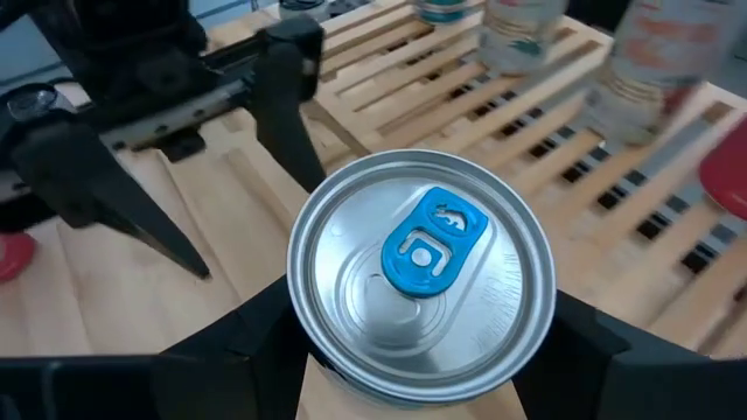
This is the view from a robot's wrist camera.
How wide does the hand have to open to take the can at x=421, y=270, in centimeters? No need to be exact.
~5cm
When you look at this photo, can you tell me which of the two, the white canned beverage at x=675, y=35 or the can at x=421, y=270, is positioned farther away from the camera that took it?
the white canned beverage
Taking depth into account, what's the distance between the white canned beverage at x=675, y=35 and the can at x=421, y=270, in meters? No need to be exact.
~0.22m
